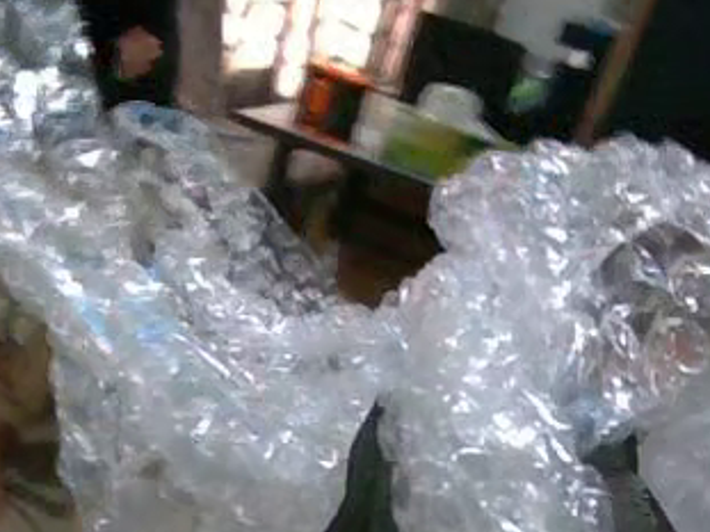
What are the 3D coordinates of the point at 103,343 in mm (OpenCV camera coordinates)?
(-33, 10, 123)

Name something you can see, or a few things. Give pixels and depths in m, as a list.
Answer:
- bubble wrap (434, 396): 0.079 m

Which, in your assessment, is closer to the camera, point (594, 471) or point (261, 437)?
point (594, 471)

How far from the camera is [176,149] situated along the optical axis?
13.7 centimetres

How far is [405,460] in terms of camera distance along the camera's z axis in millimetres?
75

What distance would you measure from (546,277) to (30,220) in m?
0.07

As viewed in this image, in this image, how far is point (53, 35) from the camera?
141 mm

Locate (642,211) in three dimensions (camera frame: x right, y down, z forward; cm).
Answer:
(3.2, -0.6, 10.2)

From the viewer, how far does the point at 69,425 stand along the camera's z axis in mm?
128

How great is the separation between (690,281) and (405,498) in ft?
0.15

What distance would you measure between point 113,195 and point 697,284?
80 mm

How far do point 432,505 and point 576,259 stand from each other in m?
0.04

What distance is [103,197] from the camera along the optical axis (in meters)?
0.13

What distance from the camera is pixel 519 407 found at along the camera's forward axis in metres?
0.08

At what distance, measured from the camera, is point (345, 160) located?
1185 mm

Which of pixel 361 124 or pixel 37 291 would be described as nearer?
pixel 37 291

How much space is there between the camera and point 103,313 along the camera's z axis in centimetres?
12.5

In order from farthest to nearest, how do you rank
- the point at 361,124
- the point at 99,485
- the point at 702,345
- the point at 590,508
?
the point at 361,124, the point at 99,485, the point at 702,345, the point at 590,508
